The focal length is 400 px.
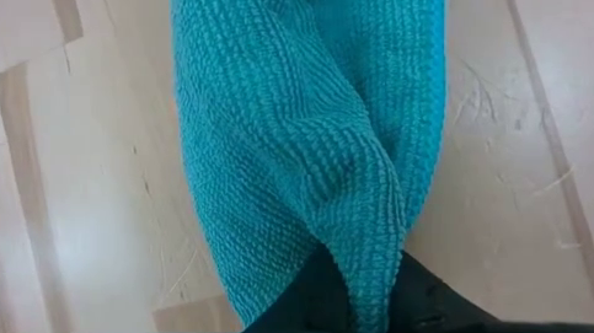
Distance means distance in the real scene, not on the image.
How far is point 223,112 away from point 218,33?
0.021 m

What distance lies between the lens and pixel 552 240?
10.4 centimetres

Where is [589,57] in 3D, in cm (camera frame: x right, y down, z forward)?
(7.7, -2.9, 10.3)

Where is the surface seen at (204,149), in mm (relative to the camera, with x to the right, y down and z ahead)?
(-26, -5, 113)

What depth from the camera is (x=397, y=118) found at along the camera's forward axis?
4.09 inches

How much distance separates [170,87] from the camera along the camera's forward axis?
136 mm

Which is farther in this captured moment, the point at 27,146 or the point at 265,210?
the point at 27,146

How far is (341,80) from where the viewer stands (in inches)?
4.22

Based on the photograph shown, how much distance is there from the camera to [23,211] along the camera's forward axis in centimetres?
15.1

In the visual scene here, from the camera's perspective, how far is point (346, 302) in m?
0.068

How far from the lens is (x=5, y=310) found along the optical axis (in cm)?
15.2

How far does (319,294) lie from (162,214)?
0.082m

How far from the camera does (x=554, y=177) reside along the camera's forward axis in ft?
0.342

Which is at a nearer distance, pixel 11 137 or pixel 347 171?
pixel 347 171

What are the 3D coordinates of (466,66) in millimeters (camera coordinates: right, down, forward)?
(48, -28, 111)

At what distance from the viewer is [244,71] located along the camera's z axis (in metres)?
0.104

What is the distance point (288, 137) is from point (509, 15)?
0.231 ft

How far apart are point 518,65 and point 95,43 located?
139 mm

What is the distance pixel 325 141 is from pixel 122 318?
0.327ft

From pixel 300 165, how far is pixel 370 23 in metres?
0.044
